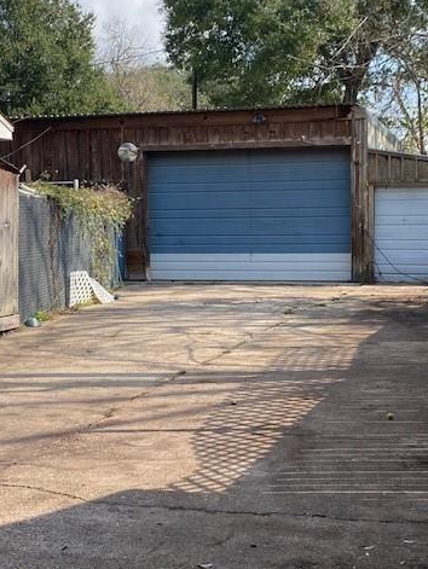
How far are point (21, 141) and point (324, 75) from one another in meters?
8.44

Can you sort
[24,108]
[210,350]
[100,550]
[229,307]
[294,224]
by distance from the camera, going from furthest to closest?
[24,108], [294,224], [229,307], [210,350], [100,550]

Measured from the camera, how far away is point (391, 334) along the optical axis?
10574 millimetres

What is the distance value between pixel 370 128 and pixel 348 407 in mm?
11942

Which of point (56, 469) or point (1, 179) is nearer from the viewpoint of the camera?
point (56, 469)

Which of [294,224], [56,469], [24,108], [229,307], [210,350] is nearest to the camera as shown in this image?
[56,469]

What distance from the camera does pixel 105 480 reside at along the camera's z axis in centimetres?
516

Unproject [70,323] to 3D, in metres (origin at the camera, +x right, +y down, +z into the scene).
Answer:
(-2.07, 0.56, 12.16)

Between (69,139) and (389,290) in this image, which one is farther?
(69,139)

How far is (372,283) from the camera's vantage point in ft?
56.8

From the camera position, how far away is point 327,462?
17.6ft

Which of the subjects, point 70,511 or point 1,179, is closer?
point 70,511

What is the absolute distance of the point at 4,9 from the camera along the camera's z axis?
103ft

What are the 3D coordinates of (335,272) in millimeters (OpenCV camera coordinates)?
(2574, -257, 17748)

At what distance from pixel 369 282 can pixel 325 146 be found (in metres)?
2.96

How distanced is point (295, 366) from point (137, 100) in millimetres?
34832

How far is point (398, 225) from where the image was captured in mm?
17288

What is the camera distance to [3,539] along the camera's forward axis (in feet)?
13.8

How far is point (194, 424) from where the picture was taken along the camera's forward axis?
6.42m

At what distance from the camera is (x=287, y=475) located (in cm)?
513

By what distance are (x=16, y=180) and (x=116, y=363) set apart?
3494 millimetres

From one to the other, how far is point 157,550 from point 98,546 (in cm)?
29

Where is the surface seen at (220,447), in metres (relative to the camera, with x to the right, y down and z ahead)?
(0.05, 1.12, 5.81)
